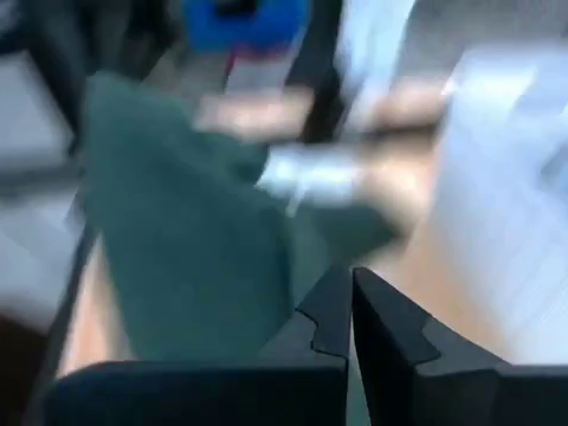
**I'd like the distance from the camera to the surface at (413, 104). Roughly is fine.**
30 inches

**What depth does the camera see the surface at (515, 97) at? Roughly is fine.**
17 inches

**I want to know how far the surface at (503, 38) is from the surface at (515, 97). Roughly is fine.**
111 inches

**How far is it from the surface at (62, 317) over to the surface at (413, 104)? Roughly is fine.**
27 inches

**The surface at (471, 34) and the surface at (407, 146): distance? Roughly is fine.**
103 inches

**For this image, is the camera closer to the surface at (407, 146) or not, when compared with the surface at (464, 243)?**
no

